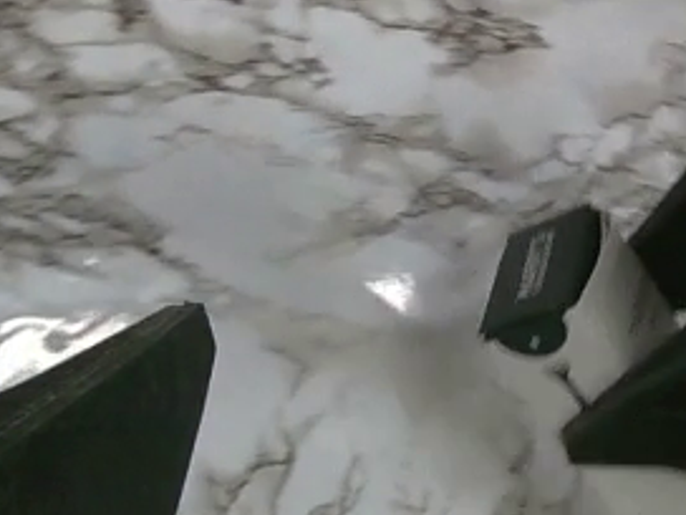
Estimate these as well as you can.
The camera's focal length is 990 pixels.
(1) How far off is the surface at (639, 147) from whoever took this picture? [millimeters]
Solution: 455 millimeters
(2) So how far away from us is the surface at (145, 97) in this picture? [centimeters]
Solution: 32.2 centimeters
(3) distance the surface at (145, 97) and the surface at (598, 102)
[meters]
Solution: 0.218 meters
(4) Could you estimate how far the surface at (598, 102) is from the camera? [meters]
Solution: 0.444 meters
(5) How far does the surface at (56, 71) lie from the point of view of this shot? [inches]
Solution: 12.2 inches
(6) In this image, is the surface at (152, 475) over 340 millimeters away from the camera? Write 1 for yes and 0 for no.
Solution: 0
